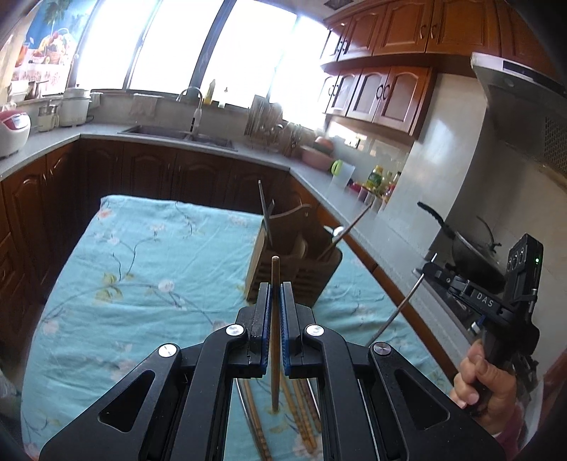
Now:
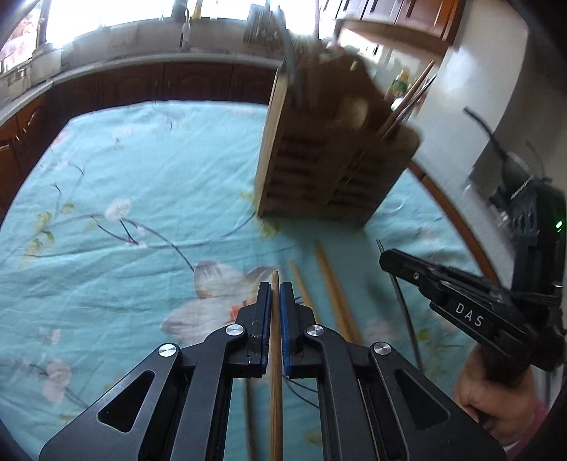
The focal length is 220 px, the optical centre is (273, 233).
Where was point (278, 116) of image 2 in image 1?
[259, 253]
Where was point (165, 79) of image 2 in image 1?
[177, 164]
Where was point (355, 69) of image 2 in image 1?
[308, 215]
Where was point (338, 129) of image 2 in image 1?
[289, 259]
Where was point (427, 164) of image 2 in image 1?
[378, 257]
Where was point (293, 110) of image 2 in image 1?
[266, 251]
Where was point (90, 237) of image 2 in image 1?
[150, 298]
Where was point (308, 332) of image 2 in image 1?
on the gripper
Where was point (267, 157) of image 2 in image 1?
[253, 271]
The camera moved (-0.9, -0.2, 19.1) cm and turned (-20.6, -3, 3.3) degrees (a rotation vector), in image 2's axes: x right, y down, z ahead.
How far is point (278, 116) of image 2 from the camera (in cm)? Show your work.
In image 1: (259, 253)
Lens distortion: too large to triangulate
Estimated depth ≈ 15.3 cm
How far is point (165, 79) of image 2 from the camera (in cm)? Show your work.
In image 1: (177, 164)
Lens distortion: too large to triangulate
Estimated depth ≈ 80.3 cm
